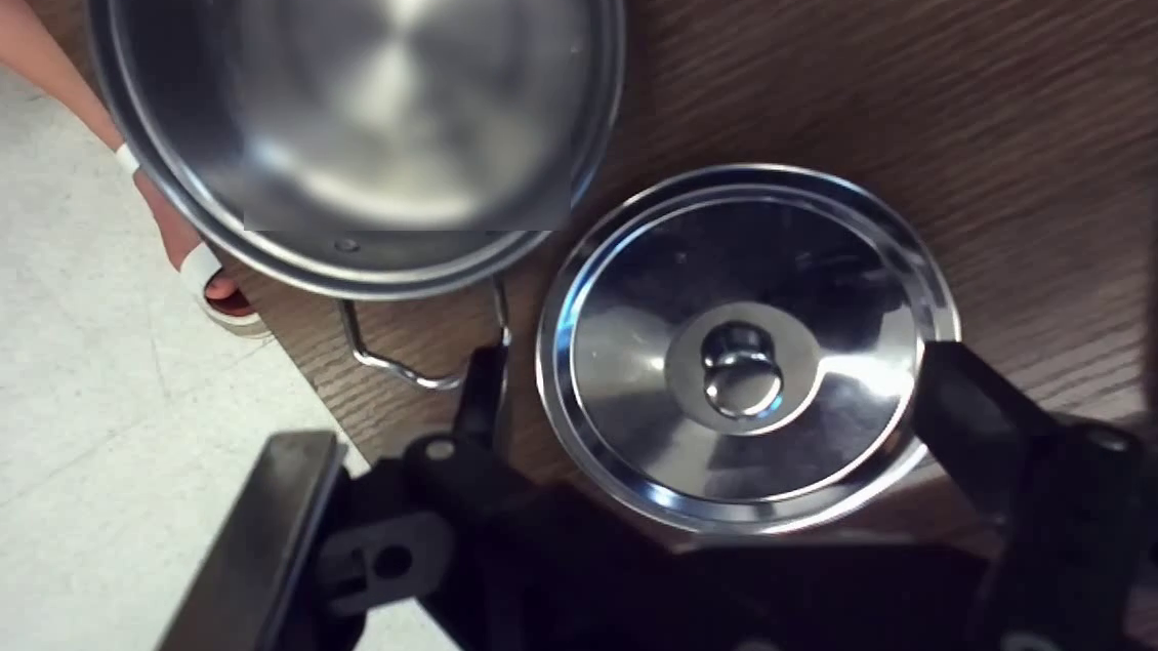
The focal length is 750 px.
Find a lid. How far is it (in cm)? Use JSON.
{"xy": [747, 304], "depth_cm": 16.8}
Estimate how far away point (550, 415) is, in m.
0.18
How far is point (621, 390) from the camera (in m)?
0.18
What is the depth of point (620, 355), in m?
0.18
